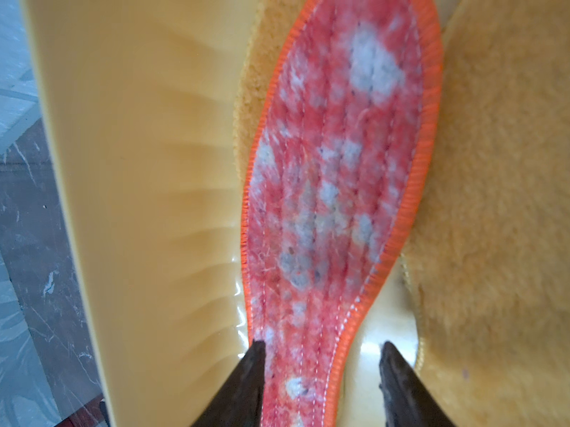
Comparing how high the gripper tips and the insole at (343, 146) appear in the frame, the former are lower.
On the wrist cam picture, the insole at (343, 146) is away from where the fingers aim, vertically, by 70 mm up.
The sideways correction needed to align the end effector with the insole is 8 mm right.
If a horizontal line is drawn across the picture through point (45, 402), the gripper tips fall above it.
